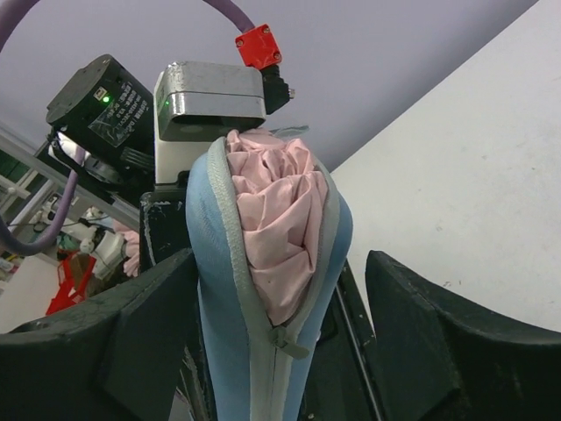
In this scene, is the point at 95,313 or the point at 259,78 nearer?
the point at 95,313

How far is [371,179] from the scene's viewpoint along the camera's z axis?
66.1cm

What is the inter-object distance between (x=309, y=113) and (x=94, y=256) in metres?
1.044

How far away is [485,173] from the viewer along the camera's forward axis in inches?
19.51

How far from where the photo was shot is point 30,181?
93.83 inches

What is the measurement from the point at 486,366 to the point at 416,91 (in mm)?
760

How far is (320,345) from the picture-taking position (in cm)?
52.5

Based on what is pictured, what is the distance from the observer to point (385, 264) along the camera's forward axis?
12.1 cm

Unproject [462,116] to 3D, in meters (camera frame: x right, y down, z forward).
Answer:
(0.286, -0.148, 0.589)

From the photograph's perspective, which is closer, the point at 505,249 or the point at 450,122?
the point at 505,249

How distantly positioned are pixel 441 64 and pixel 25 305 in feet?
8.518

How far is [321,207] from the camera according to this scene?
0.426 ft

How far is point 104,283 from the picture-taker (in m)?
1.826

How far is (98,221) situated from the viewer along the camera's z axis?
1.419m

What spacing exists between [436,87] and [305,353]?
659 millimetres

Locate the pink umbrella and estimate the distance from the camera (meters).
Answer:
(274, 210), 0.126 meters

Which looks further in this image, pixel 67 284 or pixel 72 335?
pixel 67 284

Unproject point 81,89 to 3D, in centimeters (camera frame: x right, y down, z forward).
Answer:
(-11.6, -7.0, 22.2)
